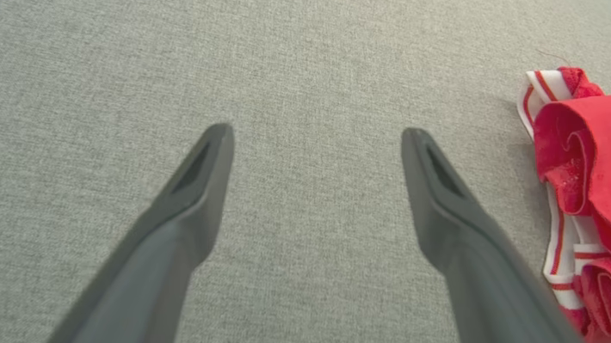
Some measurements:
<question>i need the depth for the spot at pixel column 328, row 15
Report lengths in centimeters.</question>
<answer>About 28.0 cm.</answer>
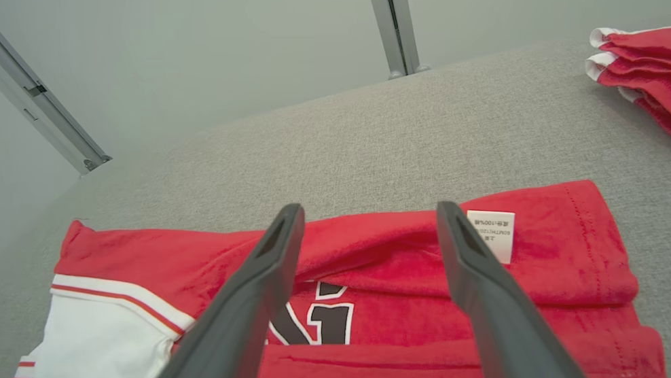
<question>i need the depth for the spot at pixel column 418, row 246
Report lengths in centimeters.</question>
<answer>About 20.9 cm.</answer>
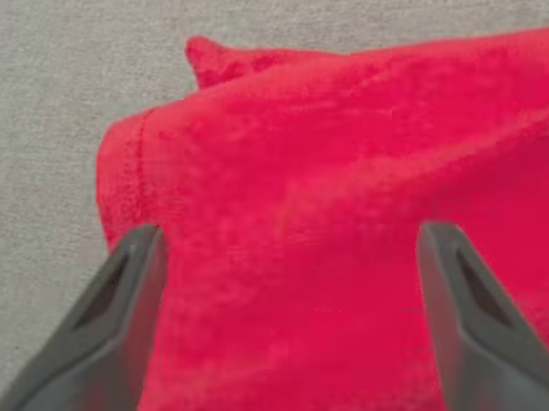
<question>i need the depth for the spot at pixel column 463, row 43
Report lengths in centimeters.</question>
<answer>About 18.0 cm.</answer>
